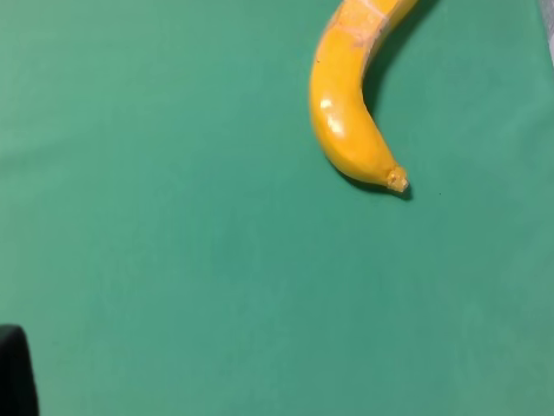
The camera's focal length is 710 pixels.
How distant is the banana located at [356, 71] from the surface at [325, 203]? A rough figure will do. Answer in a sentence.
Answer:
As the crow flies, the surface at [325, 203] to the banana located at [356, 71] is 8 centimeters.
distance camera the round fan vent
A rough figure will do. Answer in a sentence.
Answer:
This photo doesn't show any round fan vent.
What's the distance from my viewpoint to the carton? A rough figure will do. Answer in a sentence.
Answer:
I can't spot any carton.
